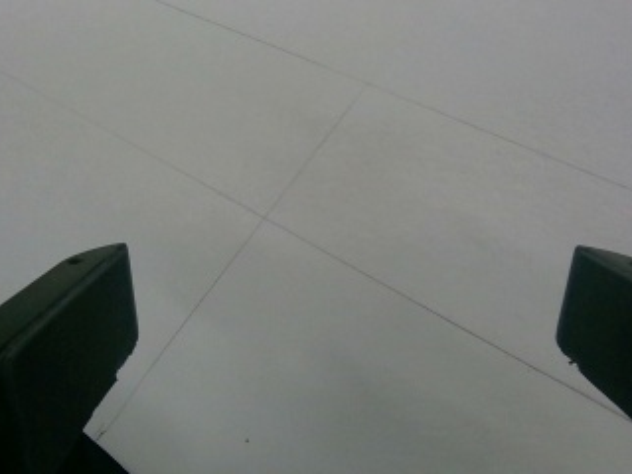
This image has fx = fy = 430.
> Give me the range from the camera to pixel (328, 271). Measure in inches. Round it. Digits only.
7
> From where this photo was taken, how far away is pixel (119, 40) in inches? Round it. Digits only.
10
> Any idea how far pixel (557, 245) is from pixel (328, 271) in inches? Round it. Digits only.
4
